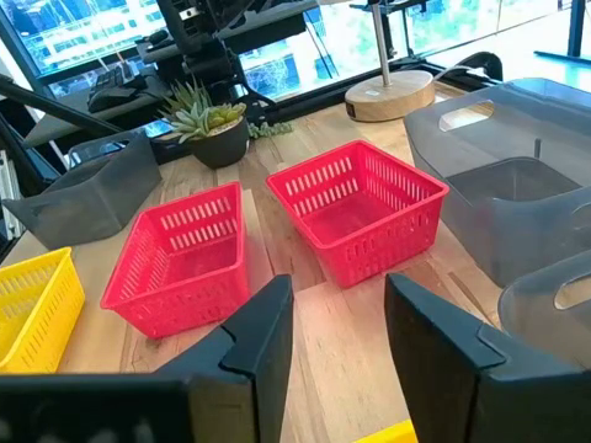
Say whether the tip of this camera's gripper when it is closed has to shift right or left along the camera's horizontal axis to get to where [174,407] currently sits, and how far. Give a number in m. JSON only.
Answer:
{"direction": "left", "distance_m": 0.023}

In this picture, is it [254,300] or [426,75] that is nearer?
[254,300]

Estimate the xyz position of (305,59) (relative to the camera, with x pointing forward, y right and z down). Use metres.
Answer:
(3.674, 0.099, -1.488)

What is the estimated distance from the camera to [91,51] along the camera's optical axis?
128.11 inches

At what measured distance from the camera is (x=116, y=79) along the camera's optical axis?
1080mm

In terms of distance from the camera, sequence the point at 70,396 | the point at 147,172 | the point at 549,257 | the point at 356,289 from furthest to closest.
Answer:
the point at 147,172
the point at 356,289
the point at 549,257
the point at 70,396

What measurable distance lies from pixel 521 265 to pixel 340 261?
124 mm

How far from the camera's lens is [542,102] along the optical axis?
405 millimetres

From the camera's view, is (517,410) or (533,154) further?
(533,154)

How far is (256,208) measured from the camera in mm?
482

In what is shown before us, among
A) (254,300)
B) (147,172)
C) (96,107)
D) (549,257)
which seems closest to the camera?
(254,300)

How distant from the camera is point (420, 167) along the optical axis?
0.376 metres

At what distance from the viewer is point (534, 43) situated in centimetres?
356.2

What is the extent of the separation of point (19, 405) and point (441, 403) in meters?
0.065

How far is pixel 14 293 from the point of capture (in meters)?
0.405

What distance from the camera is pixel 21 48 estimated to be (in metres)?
3.157

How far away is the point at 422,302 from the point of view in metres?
0.085

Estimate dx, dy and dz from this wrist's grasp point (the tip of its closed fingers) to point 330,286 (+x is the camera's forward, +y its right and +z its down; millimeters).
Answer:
(228, 17, 36)

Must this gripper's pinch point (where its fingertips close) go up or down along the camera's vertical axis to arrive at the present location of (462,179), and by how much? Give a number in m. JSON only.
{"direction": "up", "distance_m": 0.063}

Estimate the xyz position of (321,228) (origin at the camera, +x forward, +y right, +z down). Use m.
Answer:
(0.408, 0.027, 0.007)

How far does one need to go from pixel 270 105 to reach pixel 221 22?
24.5cm

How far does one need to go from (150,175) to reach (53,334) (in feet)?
1.079

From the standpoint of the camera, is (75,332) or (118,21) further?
(118,21)

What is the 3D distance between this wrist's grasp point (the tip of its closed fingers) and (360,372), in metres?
0.175

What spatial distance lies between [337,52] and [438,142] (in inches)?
140.95

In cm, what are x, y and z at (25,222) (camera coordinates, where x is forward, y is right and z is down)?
(50.5, -33.9, 0.1)

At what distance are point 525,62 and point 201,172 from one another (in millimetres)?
3668
